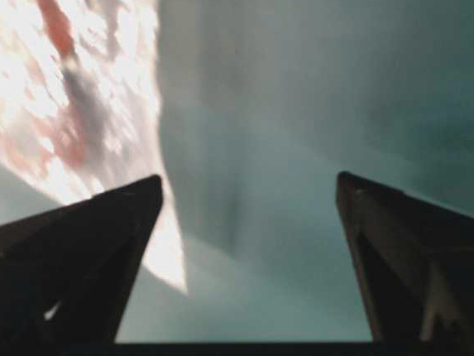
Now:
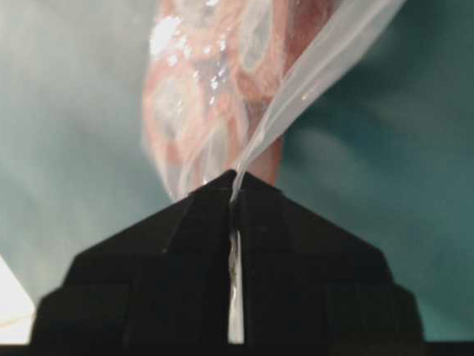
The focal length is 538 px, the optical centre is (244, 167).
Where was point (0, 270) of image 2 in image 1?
out of view
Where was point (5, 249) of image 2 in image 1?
out of view
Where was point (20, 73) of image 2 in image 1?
out of view
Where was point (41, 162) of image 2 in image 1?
out of view
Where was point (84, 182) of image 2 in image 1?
out of view
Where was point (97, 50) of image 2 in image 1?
out of view
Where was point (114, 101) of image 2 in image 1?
out of view
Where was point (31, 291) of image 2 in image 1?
out of view
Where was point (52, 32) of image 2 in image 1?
out of view
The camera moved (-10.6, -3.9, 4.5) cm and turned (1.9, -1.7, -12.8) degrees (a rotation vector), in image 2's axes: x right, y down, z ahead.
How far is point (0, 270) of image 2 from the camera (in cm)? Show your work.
In image 1: out of view, so can't triangulate
Depth by eye ≈ 57.4 cm
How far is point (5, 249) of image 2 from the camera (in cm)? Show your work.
In image 1: out of view, so can't triangulate
Depth by eye ≈ 55.9 cm
